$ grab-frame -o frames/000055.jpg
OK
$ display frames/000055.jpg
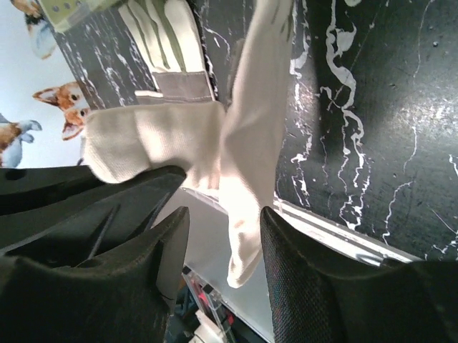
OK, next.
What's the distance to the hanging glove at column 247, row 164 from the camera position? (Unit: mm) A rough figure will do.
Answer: About 150 mm from the camera.
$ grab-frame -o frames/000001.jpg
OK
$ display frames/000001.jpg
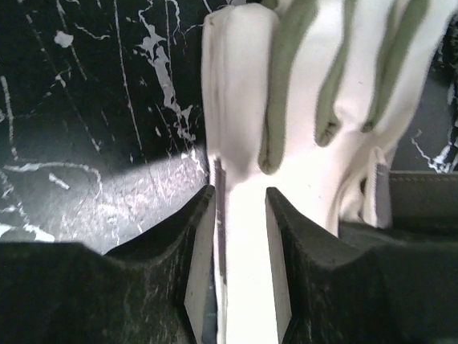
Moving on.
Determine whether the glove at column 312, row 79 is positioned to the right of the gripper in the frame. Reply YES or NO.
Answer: YES
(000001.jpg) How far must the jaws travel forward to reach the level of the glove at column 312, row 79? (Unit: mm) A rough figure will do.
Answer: The glove at column 312, row 79: 34 mm.
